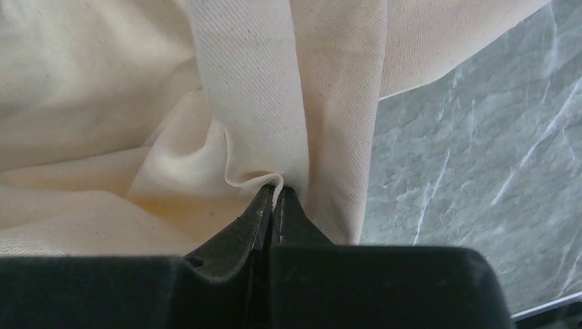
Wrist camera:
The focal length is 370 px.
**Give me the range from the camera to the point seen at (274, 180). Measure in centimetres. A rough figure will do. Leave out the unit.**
14

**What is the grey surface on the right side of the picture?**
It is a flat grey surface with pale, marble-like streaks.

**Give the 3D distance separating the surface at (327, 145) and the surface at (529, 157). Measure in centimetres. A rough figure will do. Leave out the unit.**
13

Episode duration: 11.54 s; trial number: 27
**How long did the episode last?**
The episode lasted 11.54 s.

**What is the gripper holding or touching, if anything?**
A fold of cream-coloured fabric

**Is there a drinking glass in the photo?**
No, there is no drinking glass in view.

